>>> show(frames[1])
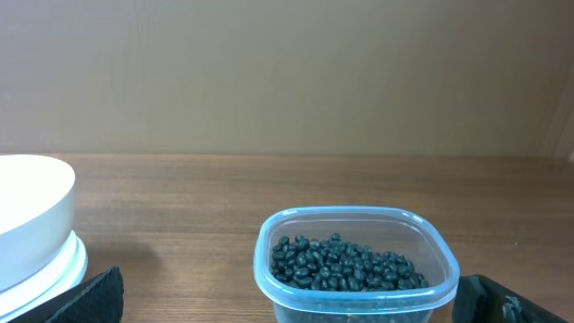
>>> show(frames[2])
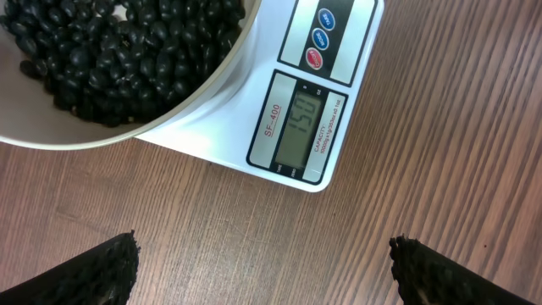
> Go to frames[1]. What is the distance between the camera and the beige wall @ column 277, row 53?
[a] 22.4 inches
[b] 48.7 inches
a
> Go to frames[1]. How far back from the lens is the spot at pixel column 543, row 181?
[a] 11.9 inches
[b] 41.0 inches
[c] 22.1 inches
c
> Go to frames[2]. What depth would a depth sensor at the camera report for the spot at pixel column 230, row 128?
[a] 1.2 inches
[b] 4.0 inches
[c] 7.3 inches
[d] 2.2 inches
c
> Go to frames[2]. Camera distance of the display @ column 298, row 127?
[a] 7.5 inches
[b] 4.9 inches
a
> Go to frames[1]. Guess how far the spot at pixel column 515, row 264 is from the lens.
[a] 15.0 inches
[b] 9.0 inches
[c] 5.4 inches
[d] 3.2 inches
a
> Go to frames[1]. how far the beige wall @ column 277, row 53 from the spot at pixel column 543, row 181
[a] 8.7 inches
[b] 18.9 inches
b
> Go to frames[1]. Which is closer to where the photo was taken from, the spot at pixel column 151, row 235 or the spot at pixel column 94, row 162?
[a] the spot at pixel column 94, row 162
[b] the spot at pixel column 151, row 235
b
